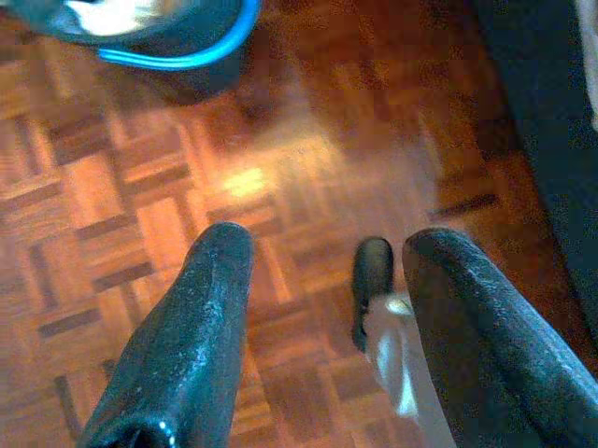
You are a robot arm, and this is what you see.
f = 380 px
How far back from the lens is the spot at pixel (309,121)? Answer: about 661 millimetres
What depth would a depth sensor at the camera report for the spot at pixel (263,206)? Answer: about 661 millimetres
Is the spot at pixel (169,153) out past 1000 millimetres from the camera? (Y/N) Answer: N
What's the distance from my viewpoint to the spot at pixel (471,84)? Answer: about 654 millimetres
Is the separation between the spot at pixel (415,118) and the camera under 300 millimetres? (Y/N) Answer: N
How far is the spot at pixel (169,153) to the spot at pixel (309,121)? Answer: about 254 millimetres
